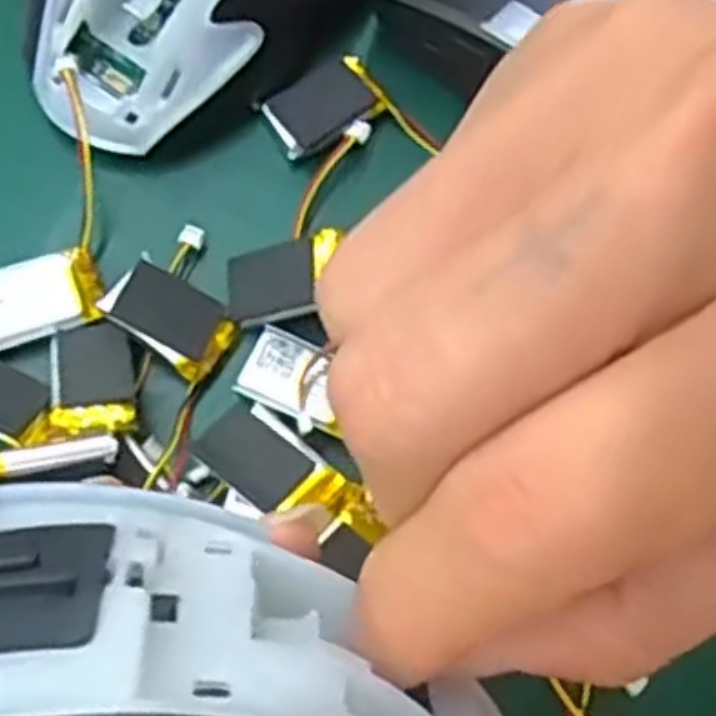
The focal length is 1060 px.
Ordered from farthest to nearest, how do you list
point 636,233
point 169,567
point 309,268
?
point 309,268 > point 169,567 > point 636,233

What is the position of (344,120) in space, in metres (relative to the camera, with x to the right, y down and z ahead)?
(-0.004, -0.063, 0.284)

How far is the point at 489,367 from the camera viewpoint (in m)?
0.116

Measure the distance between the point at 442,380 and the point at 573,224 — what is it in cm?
2.1

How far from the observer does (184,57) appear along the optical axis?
0.274 m

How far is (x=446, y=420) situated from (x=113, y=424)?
0.147 metres

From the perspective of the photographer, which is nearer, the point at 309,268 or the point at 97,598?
the point at 97,598

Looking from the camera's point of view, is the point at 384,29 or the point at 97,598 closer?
the point at 97,598

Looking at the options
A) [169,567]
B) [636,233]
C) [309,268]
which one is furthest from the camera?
[309,268]

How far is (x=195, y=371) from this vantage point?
264 mm

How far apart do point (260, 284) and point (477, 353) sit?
16.0 cm

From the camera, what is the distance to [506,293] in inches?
4.48

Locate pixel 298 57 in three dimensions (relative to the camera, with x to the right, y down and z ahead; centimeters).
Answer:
(-1.6, -8.2, 29.2)

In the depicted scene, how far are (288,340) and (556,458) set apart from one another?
0.518ft

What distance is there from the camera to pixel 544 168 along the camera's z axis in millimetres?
124

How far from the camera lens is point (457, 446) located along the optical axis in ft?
0.390

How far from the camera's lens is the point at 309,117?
0.286 metres

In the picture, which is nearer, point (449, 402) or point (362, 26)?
point (449, 402)

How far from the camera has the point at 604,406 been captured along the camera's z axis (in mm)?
113

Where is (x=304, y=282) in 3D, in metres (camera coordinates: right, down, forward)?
(-0.013, -0.018, 0.261)

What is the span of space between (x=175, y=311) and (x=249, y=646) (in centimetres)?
14.5

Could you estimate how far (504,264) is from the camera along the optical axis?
11.5 cm

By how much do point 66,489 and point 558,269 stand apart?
0.081 metres
